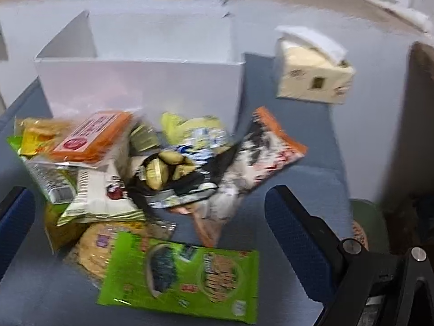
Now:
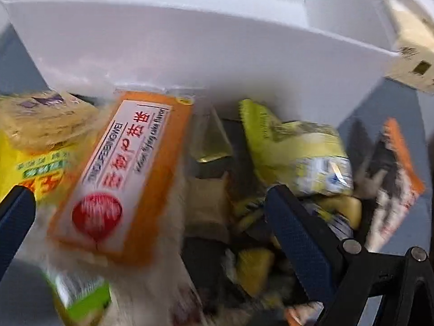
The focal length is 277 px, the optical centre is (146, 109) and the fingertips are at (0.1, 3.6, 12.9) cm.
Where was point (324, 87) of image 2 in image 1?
[206, 94]
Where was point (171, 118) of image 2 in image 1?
[118, 117]
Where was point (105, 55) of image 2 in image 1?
[89, 93]
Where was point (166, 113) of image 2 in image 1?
[116, 115]
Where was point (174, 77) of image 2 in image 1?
[126, 103]
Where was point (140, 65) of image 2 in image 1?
[106, 98]
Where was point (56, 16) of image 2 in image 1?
[62, 69]
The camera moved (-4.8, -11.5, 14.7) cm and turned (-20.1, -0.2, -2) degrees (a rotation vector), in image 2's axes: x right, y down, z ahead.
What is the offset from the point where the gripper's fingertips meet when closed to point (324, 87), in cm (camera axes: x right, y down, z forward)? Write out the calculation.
Same point in image 1: (206, 94)
Lens distortion: too large to triangulate
Depth ≈ 16.8 cm
Right of the camera ≈ 12.7 cm
Down from the camera ≈ -1.6 cm
From the fingertips = (right, down, depth) - fingertips = (12.7, -1.6, 16.8) - (0.1, 3.6, 12.9) = (12.6, -5.2, 3.9) cm
Would the fingertips close on that exact spot? no
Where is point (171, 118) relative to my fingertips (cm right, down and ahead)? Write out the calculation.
Same point in image 1: (118, 117)
Lens distortion: small
Without the rotation = (118, 117) rotated by (20.1, 0.2, 2) degrees = (119, 16)
Shift in y = 16 - 118 = -102 px
Pixels from centre = 16 - 109 = -93 px
Depth = (focal length * move down - pixels from centre * move ahead) / shift = (277 * (-11.5) - (-93) * 14.7) / (-102) = (-3185.5 - (-1367.1)) / (-102) = -1818.4 / (-102) = 17.8 cm
Right of the camera = (x - centre x) * depth / focal length = (171 - 146) * 17.8 / 277 = 1.6 cm
Down from the camera = (y - centre y) * depth / focal length = (118 - 109) * 17.8 / 277 = 0.6 cm
From the fingertips = (right, down, depth) - fingertips = (1.6, 0.6, 17.8) - (0.1, 3.6, 12.9) = (1.5, -3.0, 4.9) cm
Would the fingertips close on that exact spot? no
